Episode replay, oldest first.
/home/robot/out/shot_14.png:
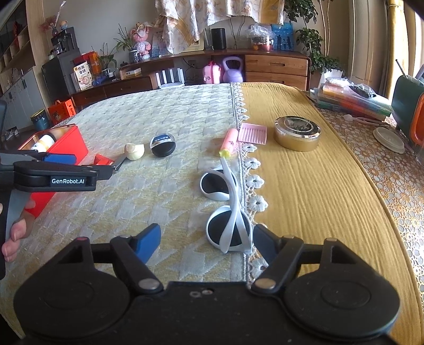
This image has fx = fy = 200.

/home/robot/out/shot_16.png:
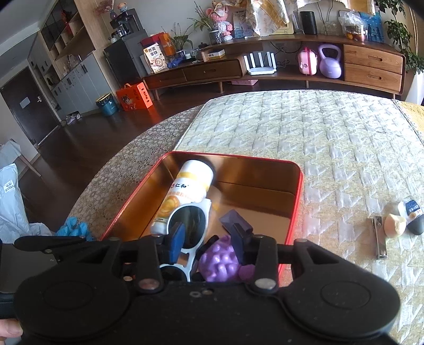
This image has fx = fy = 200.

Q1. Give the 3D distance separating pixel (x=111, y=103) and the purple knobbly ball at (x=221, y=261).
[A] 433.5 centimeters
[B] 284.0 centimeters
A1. B

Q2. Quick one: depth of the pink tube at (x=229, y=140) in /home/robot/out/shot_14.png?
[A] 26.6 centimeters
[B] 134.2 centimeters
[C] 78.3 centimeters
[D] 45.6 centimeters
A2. A

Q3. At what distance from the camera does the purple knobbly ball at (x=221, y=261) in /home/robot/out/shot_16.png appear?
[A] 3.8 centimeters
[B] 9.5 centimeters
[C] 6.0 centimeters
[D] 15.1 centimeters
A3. D

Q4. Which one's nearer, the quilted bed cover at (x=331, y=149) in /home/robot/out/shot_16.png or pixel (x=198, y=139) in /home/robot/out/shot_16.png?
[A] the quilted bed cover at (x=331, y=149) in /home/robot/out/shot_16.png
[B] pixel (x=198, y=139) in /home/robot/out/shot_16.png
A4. A

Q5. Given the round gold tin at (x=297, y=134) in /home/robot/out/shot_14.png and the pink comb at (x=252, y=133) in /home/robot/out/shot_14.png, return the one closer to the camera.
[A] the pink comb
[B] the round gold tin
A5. B

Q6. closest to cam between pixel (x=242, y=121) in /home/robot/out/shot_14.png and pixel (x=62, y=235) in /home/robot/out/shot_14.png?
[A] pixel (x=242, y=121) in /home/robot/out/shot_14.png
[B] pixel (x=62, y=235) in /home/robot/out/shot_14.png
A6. B

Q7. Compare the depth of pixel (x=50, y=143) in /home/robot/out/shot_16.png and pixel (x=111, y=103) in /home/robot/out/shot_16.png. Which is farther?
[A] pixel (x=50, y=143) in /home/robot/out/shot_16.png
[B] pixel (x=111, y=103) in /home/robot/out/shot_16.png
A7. A

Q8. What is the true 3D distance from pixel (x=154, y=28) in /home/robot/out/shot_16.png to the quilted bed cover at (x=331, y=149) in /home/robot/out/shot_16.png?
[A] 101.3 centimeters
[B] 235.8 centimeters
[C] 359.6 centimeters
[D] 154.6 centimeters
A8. B

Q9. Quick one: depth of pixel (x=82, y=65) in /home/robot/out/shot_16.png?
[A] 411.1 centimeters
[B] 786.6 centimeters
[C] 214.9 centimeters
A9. C

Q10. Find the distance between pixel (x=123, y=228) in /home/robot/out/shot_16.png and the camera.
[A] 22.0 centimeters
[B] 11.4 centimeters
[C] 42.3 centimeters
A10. A

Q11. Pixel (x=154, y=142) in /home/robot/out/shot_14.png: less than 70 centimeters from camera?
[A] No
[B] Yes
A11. B

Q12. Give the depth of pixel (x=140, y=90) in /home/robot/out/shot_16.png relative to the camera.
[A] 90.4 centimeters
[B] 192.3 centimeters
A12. B

